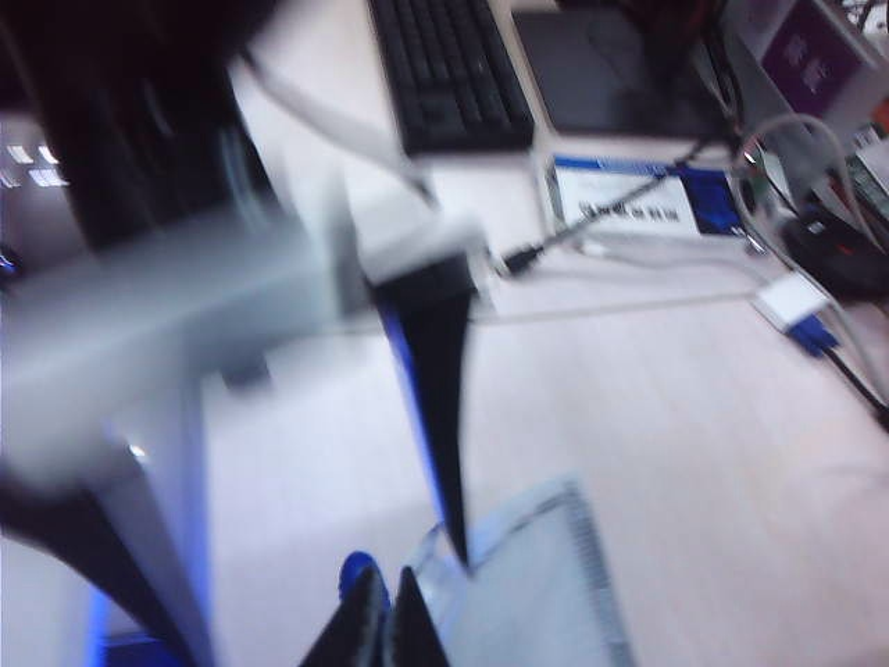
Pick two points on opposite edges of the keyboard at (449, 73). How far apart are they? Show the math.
Physical size: about 13.6 cm
Opposite edges: (390, 87), (509, 60)
Size in pixels = sqrt((509 - 390)^2 + (87 - 60)^2) = 122 px
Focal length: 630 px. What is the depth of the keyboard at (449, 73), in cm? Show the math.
Distance from the camera = focal length * physical size / size in pixels = 630 * 13.6 / 122 = 70.2 cm
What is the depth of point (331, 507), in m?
0.437
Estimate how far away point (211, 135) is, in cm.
17.1
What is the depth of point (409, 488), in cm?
45.2
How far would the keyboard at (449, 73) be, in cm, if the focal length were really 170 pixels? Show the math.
Distance from the camera = focal length * physical size / size in pixels = 170 * 13.6 / 122 = 19.0 cm
